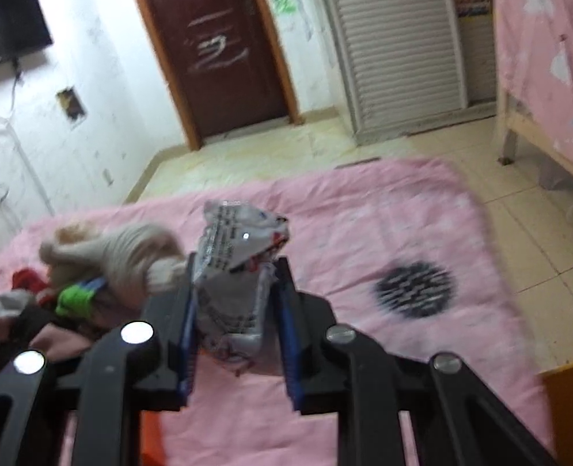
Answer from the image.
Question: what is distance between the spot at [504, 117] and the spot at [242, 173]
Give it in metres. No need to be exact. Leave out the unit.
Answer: 1.6

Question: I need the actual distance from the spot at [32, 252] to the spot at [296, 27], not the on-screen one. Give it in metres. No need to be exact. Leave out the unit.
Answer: 2.3

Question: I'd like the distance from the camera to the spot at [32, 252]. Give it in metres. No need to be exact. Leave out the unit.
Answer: 0.4

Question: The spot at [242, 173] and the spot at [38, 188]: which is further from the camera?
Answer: spot at [242, 173]

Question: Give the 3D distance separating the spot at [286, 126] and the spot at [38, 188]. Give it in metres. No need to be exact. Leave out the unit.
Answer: 1.8

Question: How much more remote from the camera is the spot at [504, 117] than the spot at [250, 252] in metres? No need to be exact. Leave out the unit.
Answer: 1.3

